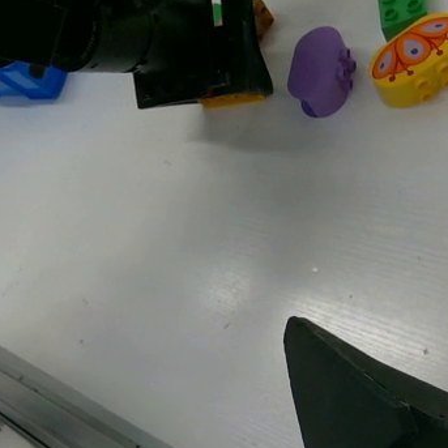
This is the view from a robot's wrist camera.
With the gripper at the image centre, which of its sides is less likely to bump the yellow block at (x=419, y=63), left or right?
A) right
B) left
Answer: B
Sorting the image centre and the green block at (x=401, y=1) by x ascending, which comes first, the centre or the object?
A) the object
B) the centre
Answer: B
